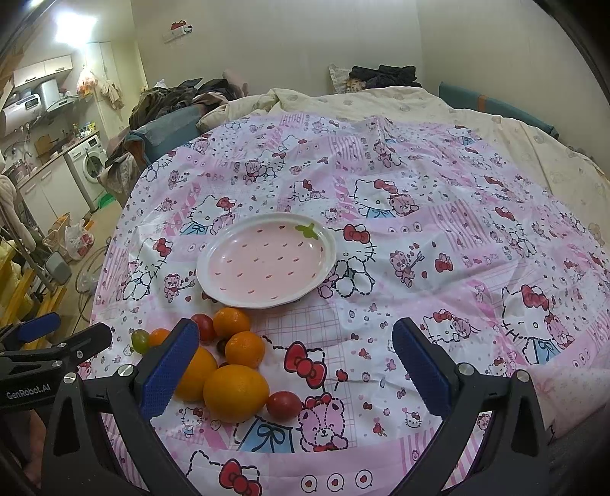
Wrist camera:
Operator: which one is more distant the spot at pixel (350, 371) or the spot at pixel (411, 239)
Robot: spot at pixel (411, 239)
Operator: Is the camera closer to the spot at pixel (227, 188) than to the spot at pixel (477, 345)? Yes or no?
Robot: No
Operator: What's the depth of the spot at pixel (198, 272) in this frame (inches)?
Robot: 11.9
